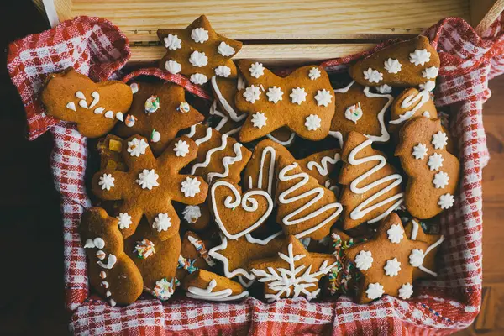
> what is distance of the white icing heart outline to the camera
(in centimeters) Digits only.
55.6
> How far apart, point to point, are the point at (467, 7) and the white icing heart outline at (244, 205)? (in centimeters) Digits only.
22.4
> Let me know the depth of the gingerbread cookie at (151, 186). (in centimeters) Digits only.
54.6
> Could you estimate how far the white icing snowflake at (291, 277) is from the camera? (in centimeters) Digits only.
55.8
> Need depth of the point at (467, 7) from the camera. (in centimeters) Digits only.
58.6
